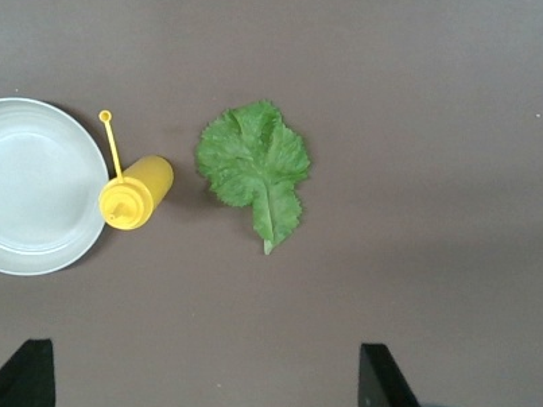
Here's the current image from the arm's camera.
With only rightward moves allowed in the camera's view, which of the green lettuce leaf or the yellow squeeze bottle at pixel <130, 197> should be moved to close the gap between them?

the yellow squeeze bottle

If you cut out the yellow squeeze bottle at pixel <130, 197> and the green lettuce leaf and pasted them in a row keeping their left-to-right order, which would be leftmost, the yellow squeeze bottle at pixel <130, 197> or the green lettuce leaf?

the yellow squeeze bottle

